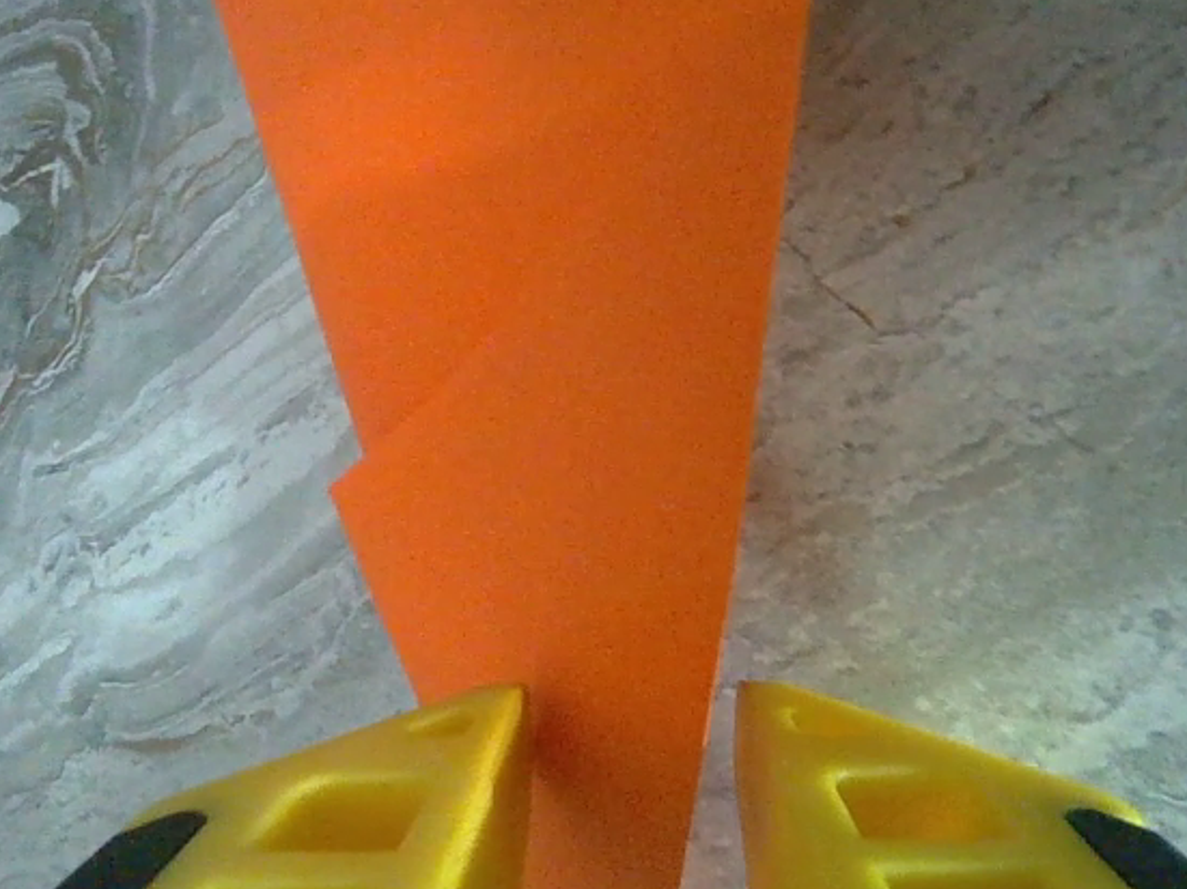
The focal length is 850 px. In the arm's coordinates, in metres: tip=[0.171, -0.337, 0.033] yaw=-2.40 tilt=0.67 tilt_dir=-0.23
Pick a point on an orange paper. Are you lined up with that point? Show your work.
Orange paper: pixel (528, 134)
Where the gripper would land if lowered straight down: (661, 712)
Gap right in the image ≈ -0.017 m
Gap up in the image ≈ 0.074 m
Image right, in the arm's axes = (cos(yaw), sin(yaw)) = (cos(-2.40), sin(-2.40)) = (-0.737, -0.675)
Image up, in the arm's axes = (-sin(yaw), cos(yaw)) = (0.675, -0.737)
Move = gap right × image right + gap up × image up = -0.017 × (-0.737, -0.675) + 0.074 × (0.675, -0.737) = (0.062, -0.043) m
New position = tip + move = (0.171, -0.337) + (0.062, -0.043) = (0.233, -0.380) m
Distance to move = √(0.062² + (-0.043)²) = 0.075 m
Lined up (within 0.02 m)? 0.075 ≥ 0.02, so no
